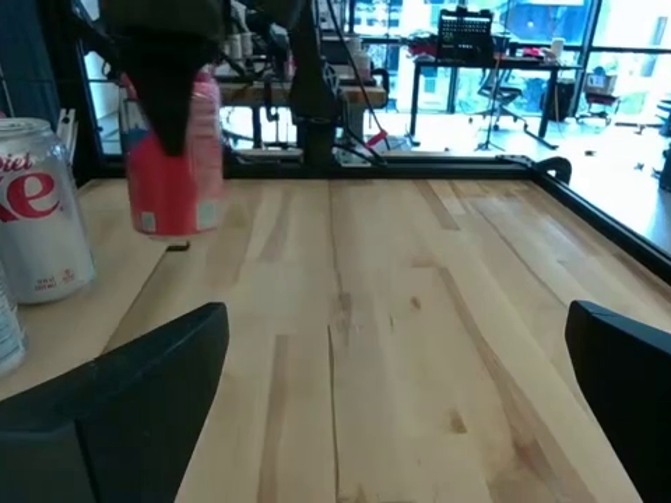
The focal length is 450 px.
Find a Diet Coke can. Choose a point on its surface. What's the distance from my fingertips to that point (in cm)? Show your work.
Where the fingertips would meet: pixel (402, 329), depth: about 10.9 cm
Diet Coke can: pixel (16, 152), depth: about 29.1 cm
Forward = object depth - fingertip depth = 29.1 - 10.9 = 18.2 cm
Right of the fingertips: about -23.3 cm
Down from the fingertips: about -8.3 cm
Total distance = sqrt(forward^2 + right^2 + down^2) = sqrt(18.2^2 + (-23.3)^2 + (-8.3)^2) = 30.7 cm
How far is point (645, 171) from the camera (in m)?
3.908
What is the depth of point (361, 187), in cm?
73.3
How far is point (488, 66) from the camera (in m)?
3.524
